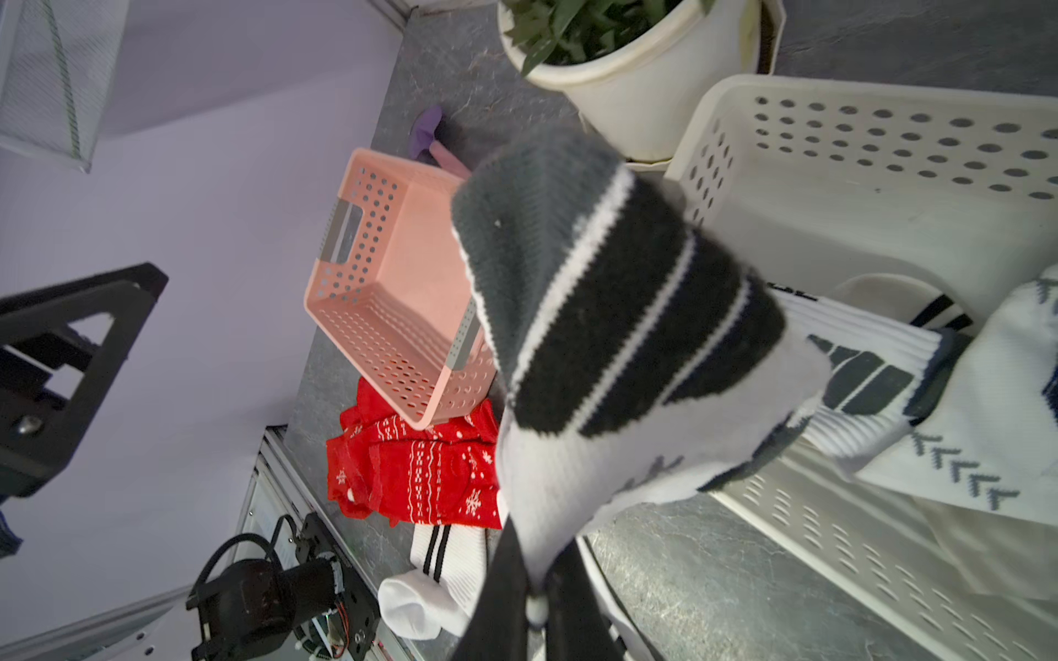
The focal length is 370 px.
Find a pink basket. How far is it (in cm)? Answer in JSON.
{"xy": [387, 301], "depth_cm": 50.5}
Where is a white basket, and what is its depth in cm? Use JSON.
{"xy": [824, 173], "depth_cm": 25.1}
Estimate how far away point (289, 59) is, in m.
0.53
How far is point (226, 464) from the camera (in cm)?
65.4
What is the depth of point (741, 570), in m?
0.26
